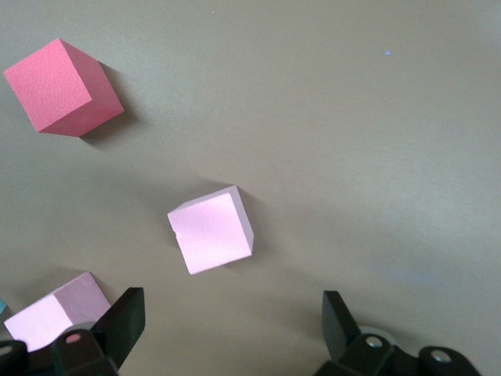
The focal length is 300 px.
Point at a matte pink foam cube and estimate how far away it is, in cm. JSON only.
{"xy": [61, 86], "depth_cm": 26.5}
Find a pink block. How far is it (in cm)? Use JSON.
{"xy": [79, 301], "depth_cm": 31.0}
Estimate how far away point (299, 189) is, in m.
0.326
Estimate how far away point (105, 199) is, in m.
0.335
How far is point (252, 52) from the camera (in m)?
0.312
